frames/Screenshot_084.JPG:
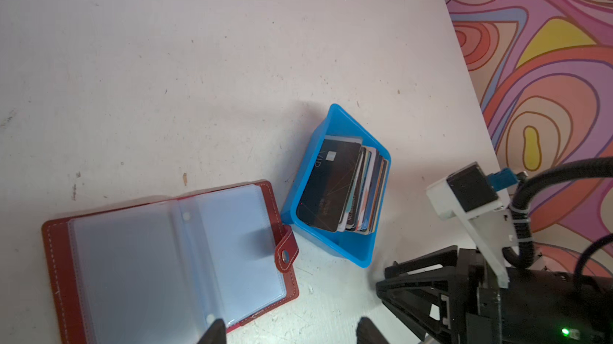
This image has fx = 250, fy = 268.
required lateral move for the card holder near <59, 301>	left
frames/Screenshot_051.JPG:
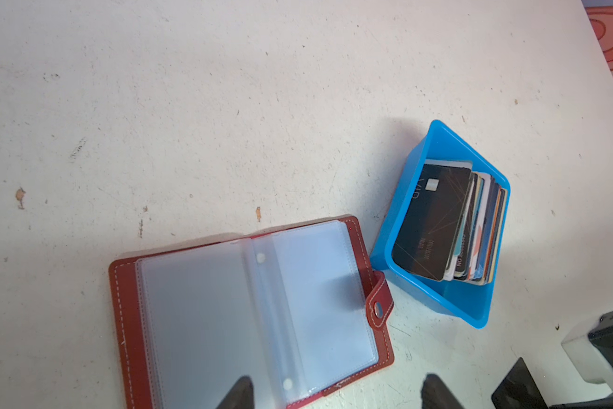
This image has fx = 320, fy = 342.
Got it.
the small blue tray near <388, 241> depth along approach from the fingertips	11.8 centimeters
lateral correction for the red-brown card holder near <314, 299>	1.4 centimeters left
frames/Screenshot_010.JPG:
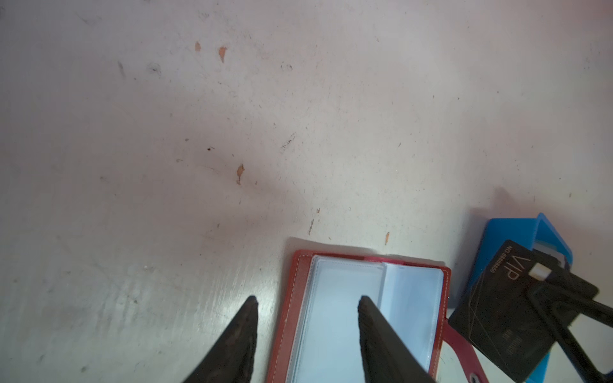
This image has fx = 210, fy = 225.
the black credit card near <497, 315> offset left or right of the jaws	15.2 centimeters right
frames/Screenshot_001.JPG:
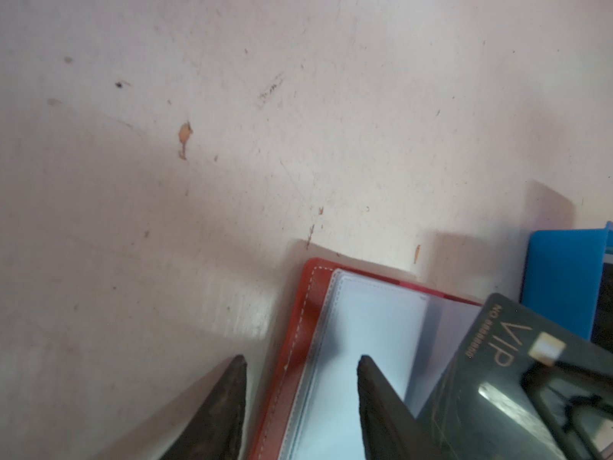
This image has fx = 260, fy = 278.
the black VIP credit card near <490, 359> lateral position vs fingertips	8.3 centimeters right
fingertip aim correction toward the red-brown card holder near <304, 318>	0.2 centimeters right, then 1.0 centimeters up
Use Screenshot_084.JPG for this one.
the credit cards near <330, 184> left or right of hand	right
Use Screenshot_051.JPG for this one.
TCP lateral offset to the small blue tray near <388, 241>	3.5 centimeters right
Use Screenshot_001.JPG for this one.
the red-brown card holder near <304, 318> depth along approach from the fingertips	1.5 centimeters
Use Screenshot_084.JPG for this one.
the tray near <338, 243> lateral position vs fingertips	4.5 centimeters right
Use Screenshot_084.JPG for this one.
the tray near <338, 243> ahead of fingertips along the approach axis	12.3 centimeters
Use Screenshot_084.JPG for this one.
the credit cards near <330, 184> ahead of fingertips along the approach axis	15.3 centimeters
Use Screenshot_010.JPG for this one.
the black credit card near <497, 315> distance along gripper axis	4.7 centimeters
